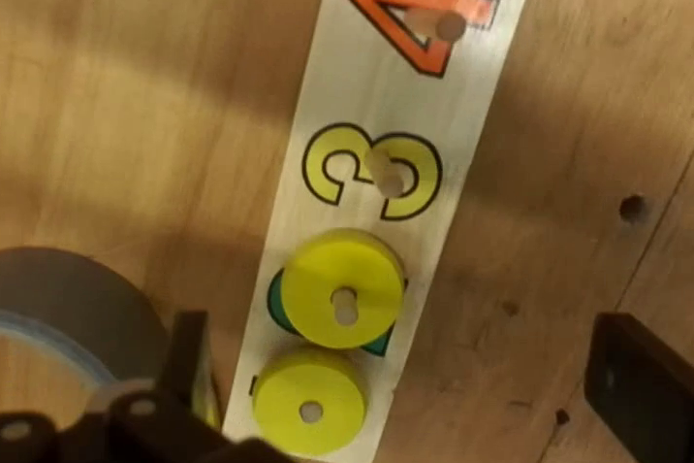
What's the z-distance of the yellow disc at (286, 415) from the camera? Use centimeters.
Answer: 23.1cm, roughly.
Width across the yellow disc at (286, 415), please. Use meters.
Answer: I'd say 0.037m.
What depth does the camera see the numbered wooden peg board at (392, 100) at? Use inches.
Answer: About 8.4in from the camera.
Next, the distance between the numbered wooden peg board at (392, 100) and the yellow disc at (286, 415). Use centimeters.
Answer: Straight line: 10.5cm.
